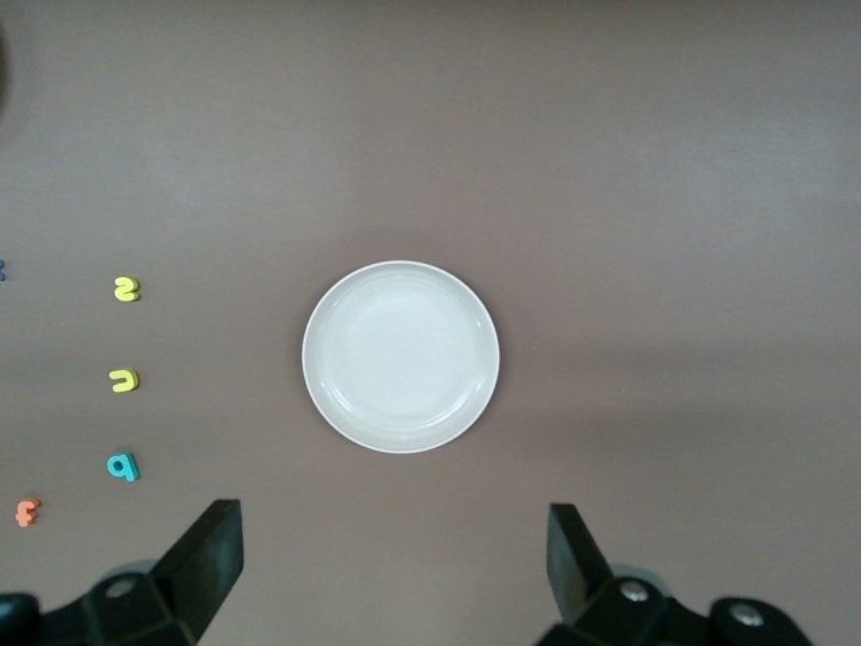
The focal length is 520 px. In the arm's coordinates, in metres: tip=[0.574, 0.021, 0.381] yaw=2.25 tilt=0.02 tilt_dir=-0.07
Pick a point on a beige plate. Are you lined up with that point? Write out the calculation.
Beige plate: pixel (402, 358)
Where the gripper would land: (424, 335)
Gap right in the picture ≈ -0.023 m
Gap up in the picture ≈ -0.024 m
Picture right, in the arm's axes = (cos(yaw), sin(yaw)) = (cos(2.25), sin(2.25)) = (-0.628, 0.778)
Picture up, in the arm's axes = (-sin(yaw), cos(yaw)) = (-0.778, -0.628)
Move = gap right · picture right + gap up · picture up = -0.023 · (-0.628, 0.778) + (-0.024) · (-0.778, -0.628) = (0.033, -0.003) m
New position = tip + move = (0.574, 0.021) + (0.033, -0.003) = (0.607, 0.018) m
Distance to move = √(0.033² + (-0.003)²) = 0.033 m
Lined up (within 0.02 m)? 0.033 ≥ 0.02, so no
